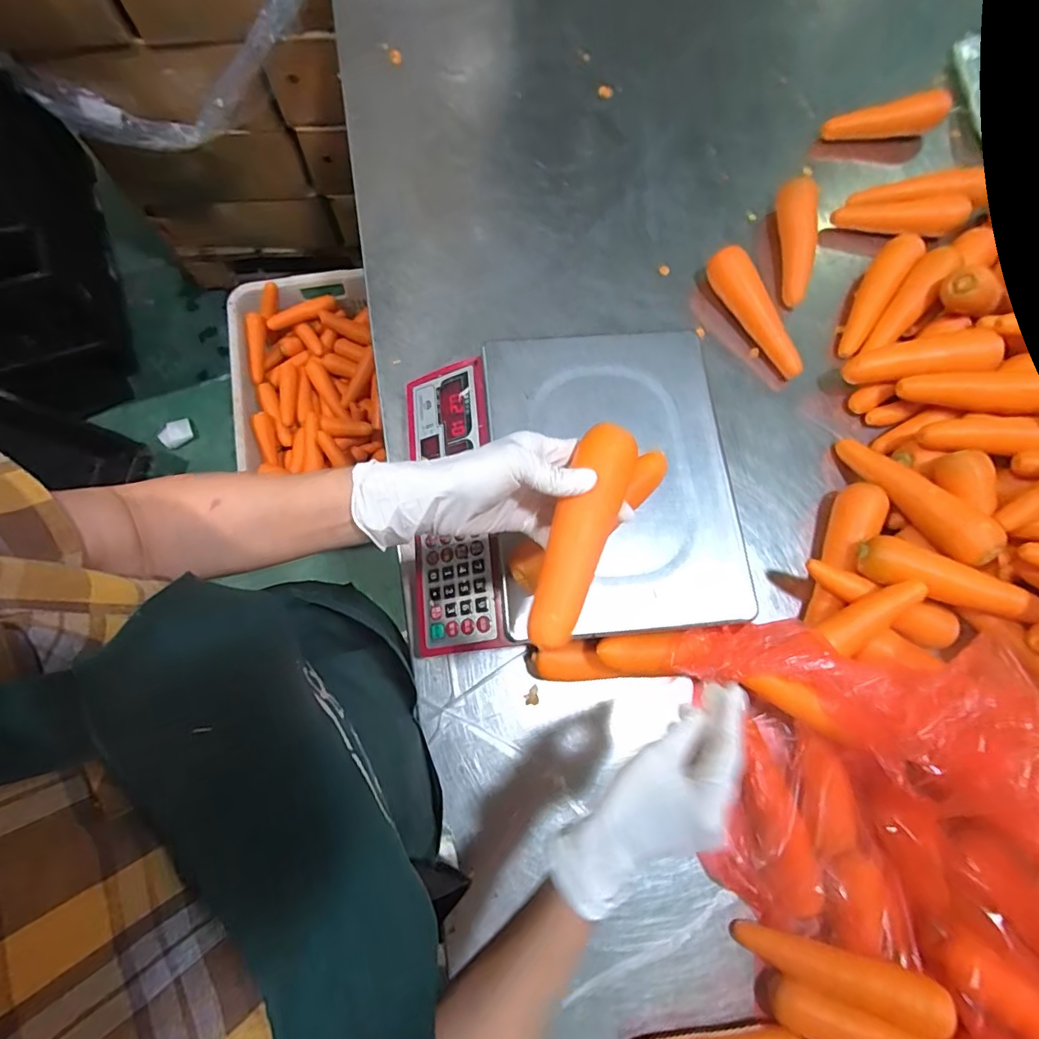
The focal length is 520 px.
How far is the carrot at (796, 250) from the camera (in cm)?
68.5
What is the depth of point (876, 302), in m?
0.646
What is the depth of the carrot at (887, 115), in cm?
75.9
